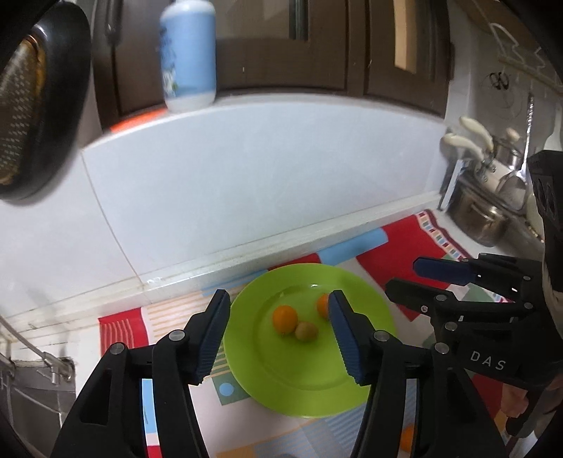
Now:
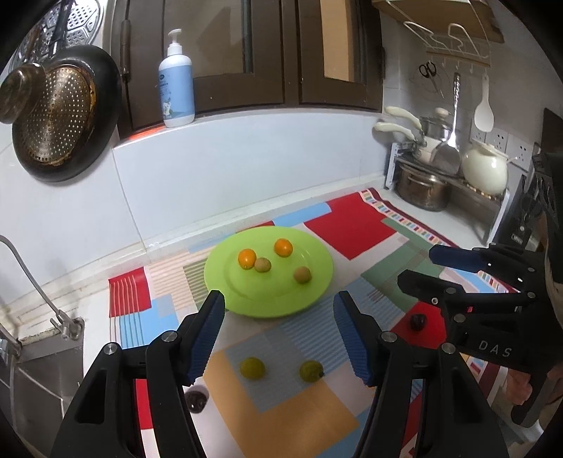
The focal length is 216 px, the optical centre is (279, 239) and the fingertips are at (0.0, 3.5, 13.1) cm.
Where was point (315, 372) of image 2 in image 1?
out of view
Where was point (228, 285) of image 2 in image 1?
[254, 351]
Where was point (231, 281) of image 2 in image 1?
[260, 344]
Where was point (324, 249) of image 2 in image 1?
[380, 300]
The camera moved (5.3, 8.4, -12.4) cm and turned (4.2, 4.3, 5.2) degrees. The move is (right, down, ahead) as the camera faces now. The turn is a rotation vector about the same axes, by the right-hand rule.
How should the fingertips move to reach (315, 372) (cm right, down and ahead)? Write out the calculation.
Same point in image 1: out of view, so can't triangulate
Depth ≈ 20.8 cm
Right of the camera ≈ 4.1 cm
Down from the camera ≈ 14.9 cm
From the fingertips = (right, down, depth) − fingertips = (4.1, 14.9, 20.8) − (0.0, 3.5, 13.1) = (4.1, 11.4, 7.7) cm
Is that point where the fingertips would close? no
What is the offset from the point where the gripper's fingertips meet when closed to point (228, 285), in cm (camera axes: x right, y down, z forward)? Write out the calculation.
Same point in image 1: (254, 351)
Lens distortion: too large to triangulate
Depth ≈ 33.4 cm
Right of the camera ≈ -8.1 cm
Down from the camera ≈ 7.5 cm
From the fingertips = (right, down, depth) − fingertips = (-8.1, 7.5, 33.4) − (0.0, 3.5, 13.1) = (-8.1, 4.0, 20.3) cm
Is that point where the fingertips would close? no
